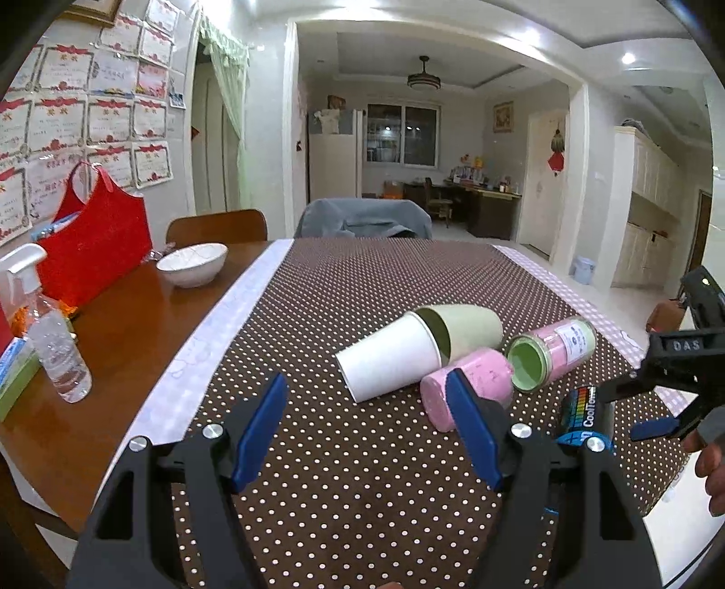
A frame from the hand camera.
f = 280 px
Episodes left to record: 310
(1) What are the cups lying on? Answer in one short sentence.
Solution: They are lying on a table covered with a dark brown cloth with white dots.
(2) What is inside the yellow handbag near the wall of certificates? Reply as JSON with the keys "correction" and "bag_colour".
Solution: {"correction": "The handbag near the certificates is not yellow, and its contents can't be made out clearly.", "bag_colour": "red"}
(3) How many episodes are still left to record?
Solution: 310 episodes
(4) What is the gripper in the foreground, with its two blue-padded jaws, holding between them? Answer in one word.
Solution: Nothing
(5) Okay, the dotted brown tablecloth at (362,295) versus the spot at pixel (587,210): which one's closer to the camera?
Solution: The dotted brown tablecloth at (362,295).
